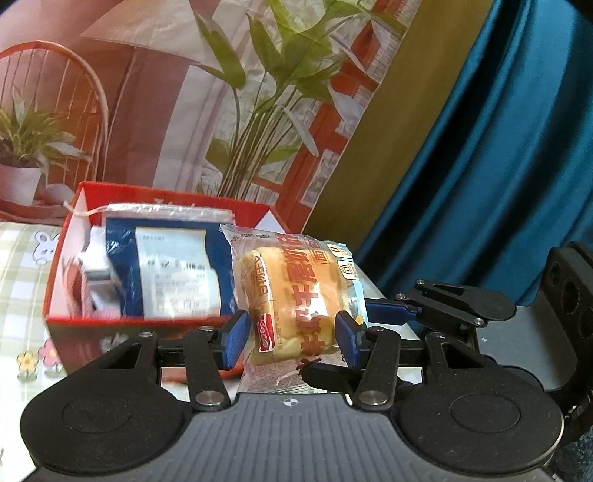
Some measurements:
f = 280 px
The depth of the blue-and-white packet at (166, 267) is 26.9 cm.
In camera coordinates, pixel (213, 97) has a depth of 43.3 cm.
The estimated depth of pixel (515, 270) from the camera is 42.9 cm.
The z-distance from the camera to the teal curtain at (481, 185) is 48.9 cm.
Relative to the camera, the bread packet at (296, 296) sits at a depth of 14.1 cm.
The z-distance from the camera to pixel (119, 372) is 6.2 cm.
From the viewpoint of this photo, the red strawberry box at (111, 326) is 16.7 cm away.
